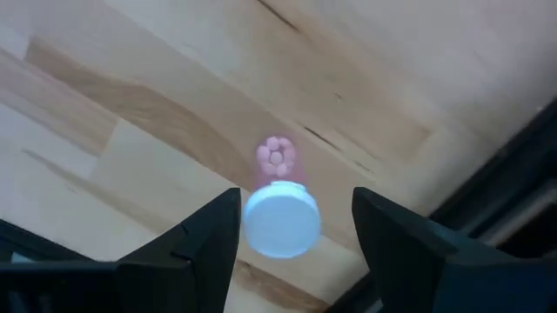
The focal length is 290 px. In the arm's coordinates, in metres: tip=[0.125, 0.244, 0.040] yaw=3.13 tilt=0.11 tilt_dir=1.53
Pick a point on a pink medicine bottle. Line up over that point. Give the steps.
Pink medicine bottle: at (279, 188)
Spot straight below the gripper: (304, 202)
Offset right in the image ≈ -0.010 m
Offset up in the image ≈ 0.005 m
Image right, in the arm's axes = (cos(yaw), sin(yaw)) = (cos(3.13), sin(3.13)) = (-1.000, 0.012)
Image up, in the arm's axes = (-sin(yaw), cos(yaw)) = (-0.012, -1.000)
Move = offset right × image right + offset up × image up = -0.010 × (-1.000, 0.012) + 0.005 × (-0.012, -1.000) = (0.010, -0.005) m
Goal = tip + move = (0.125, 0.244) + (0.010, -0.005) = (0.135, 0.239) m
Length of the move = √(0.010² + (-0.005)²) = 0.011 m
Already lined up (within 0.02 m)? 0.011 < 0.02, so yes
